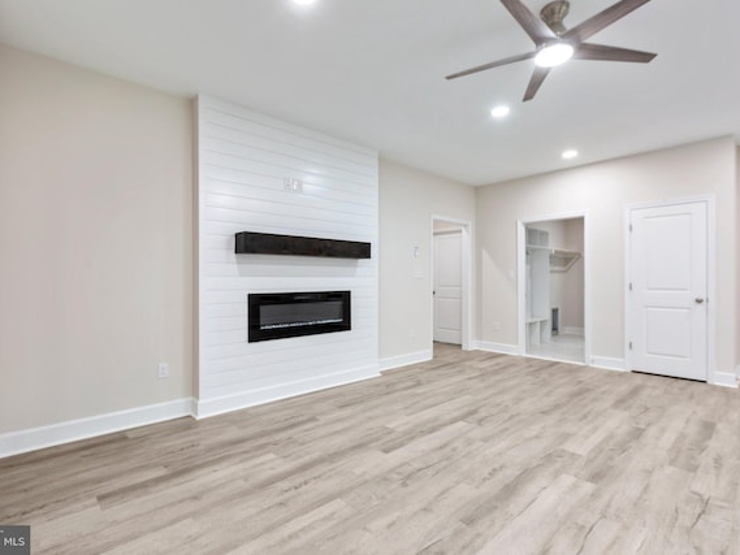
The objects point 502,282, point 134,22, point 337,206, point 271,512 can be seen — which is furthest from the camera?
point 502,282

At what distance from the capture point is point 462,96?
11.4 ft

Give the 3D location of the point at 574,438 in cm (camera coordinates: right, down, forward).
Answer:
(154, 122, 301)

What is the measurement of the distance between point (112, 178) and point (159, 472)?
87.6 inches

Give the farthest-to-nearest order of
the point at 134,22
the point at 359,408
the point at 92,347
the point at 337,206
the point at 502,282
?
the point at 502,282, the point at 337,206, the point at 359,408, the point at 92,347, the point at 134,22

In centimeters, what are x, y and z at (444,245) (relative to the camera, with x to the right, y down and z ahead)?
(139, -61, 742)

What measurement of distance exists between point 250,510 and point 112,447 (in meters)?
1.40

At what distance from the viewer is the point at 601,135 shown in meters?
4.43

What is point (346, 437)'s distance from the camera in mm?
2976

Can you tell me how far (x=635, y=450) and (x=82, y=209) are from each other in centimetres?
441

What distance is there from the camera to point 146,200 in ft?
10.5

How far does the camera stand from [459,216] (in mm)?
6500

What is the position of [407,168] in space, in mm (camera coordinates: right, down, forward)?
(533, -1571, 5621)

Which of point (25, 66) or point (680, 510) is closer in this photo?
point (680, 510)

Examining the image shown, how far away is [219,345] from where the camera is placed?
11.4 ft

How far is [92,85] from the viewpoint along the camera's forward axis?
9.71 feet

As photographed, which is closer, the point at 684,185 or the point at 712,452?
the point at 712,452

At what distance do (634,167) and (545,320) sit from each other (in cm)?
323

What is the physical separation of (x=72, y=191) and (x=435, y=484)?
3255mm

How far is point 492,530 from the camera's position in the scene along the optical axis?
1.90 metres

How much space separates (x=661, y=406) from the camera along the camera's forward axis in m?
3.79

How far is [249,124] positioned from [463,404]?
11.1 feet
